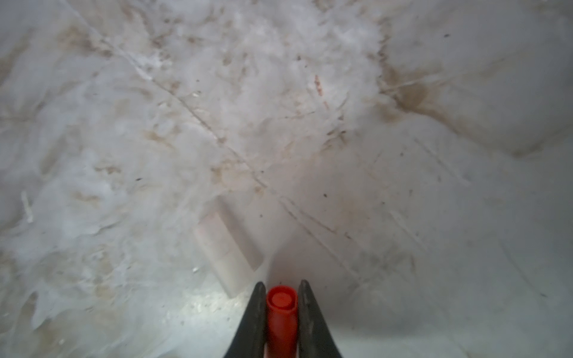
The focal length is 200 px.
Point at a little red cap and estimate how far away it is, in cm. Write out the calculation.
Location: (280, 316)
Edges: (267, 322), (297, 321)
Apparent size = √((297 − 267)² + (322 − 321)²) = 30 px
True size ≈ 1.1 cm
Distance = focal length × true size / apparent size = 200 × 1.1 / 30 = 7.3 cm
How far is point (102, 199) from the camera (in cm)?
11.1
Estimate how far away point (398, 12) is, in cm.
9.1
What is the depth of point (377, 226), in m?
0.095
